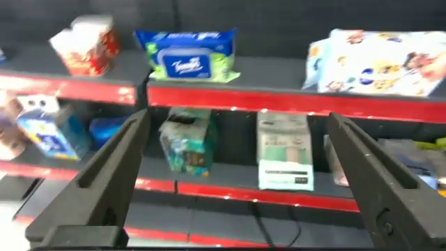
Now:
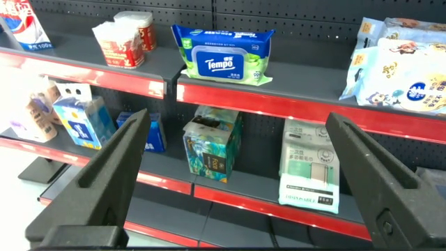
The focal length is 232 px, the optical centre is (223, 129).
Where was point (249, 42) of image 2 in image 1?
[213, 43]
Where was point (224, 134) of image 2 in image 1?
[200, 130]
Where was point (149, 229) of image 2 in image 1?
[138, 229]
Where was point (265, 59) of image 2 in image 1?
[231, 56]
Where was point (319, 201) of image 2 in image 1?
[296, 182]
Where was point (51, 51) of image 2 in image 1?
[7, 65]
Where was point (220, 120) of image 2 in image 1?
[195, 117]
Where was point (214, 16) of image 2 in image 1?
[176, 15]
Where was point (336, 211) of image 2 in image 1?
[312, 189]
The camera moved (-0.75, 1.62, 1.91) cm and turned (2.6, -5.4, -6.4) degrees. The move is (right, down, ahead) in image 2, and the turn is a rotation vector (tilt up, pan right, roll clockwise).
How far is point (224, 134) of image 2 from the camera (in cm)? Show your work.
Match in image 1: (200, 130)
Lens distortion: small
Corrected for the turn = (200, 130) rotated by (-2.6, 5.4, 6.4) degrees = (221, 139)
Disparity in y = 139 - 134 = 5 px, too small to triangulate
Depth by eye ≈ 65.1 cm
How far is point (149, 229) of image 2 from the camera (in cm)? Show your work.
Match in image 1: (138, 229)
Lens distortion: small
Corrected for the turn = (138, 229) rotated by (-2.6, 5.4, 6.4) degrees = (150, 229)
Disparity in x = 150 - 149 = 1 px, too small to triangulate
Depth by eye ≈ 96.3 cm
